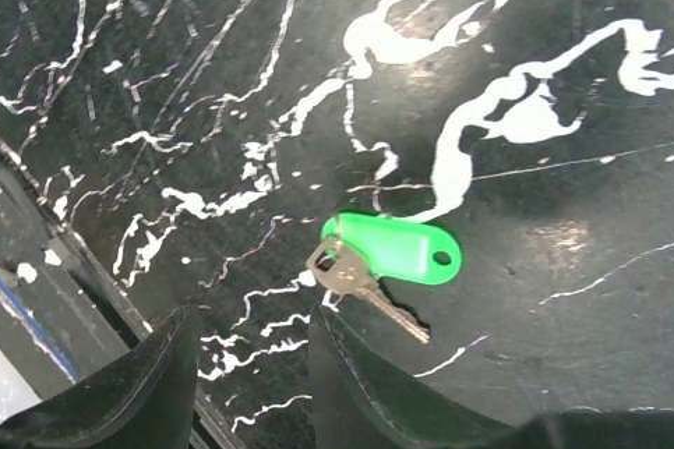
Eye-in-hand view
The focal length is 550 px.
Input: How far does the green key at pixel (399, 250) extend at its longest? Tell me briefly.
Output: Measured along its longest side, the green key at pixel (399, 250) is about 1.9 in.
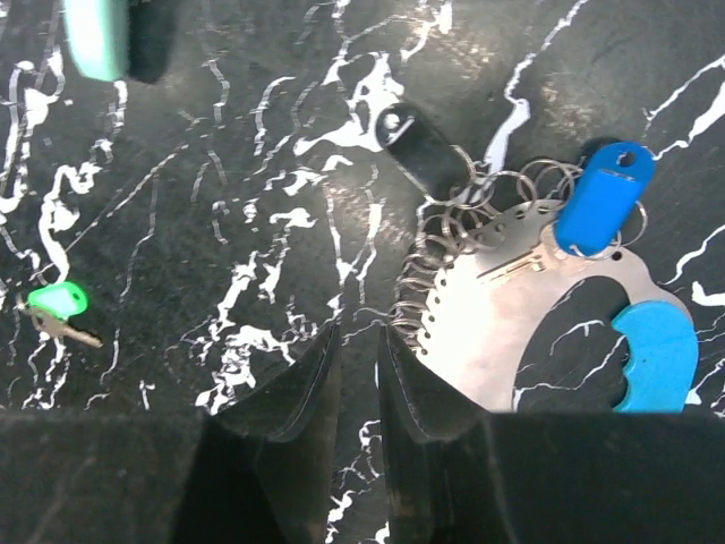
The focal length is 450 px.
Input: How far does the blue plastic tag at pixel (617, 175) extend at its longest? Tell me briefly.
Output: Measured along its longest side, the blue plastic tag at pixel (617, 175) is about 1.9 in.
